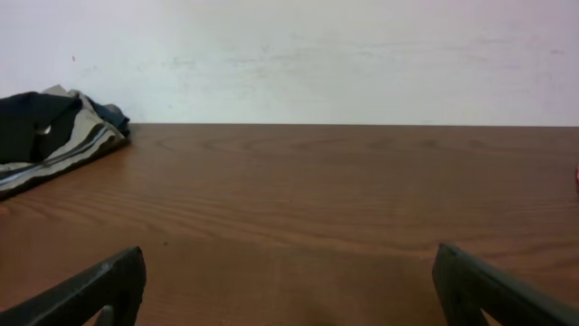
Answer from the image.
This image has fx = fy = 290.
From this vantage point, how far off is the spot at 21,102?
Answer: 561 millimetres
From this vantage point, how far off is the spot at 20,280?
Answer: 323 millimetres
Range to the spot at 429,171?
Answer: 426 millimetres
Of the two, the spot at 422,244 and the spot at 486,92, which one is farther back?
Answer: the spot at 486,92
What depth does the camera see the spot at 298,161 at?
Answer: 489 millimetres
